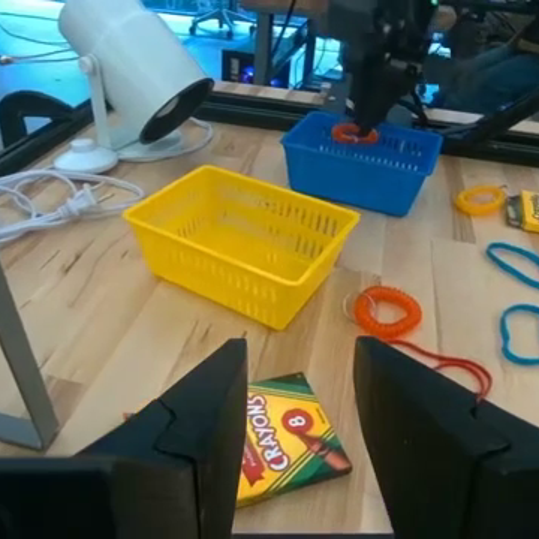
<question>Which direction, right or left, would you tug the orange coil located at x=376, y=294 to get it nearer the middle of the image?</question>
<answer>Left.</answer>
<question>Suppose the planner flips the frame vertically. Which side, right or left, holds the orange coil?</question>
<answer>Right.</answer>
